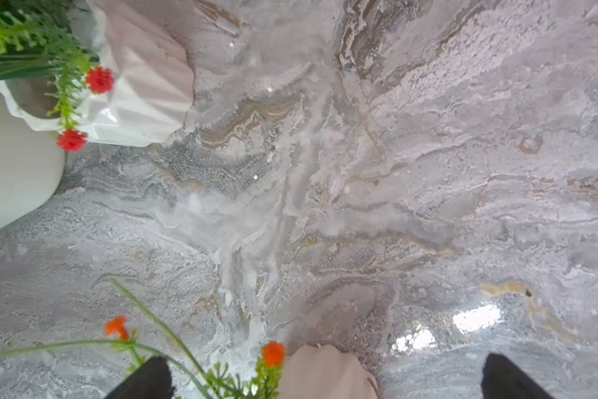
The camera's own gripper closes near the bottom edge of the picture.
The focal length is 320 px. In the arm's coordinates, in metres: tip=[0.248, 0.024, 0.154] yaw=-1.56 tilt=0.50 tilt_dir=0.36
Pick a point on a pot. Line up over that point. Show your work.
Pot: at (329, 397)
Going straight down, the gripper lands at: (359, 265)
Gap right in the picture ≈ -0.014 m
Gap up in the picture ≈ -0.060 m
Picture right, in the arm's axes = (cos(yaw), sin(yaw)) = (cos(-1.56), sin(-1.56)) = (0.011, -1.000)
Picture up, in the arm's axes = (-sin(yaw), cos(yaw)) = (1.000, 0.011)
Move = gap right × picture right + gap up × picture up = -0.014 × (0.011, -1.000) + (-0.060) × (1.000, 0.011) = (-0.060, 0.013) m
Goal = tip + move = (0.248, 0.024) + (-0.060, 0.013) = (0.188, 0.037) m
Distance to move = √((-0.060)² + 0.013²) = 0.061 m
Lined up before moving (within 0.02 m)? 0.061 ≥ 0.02, so no
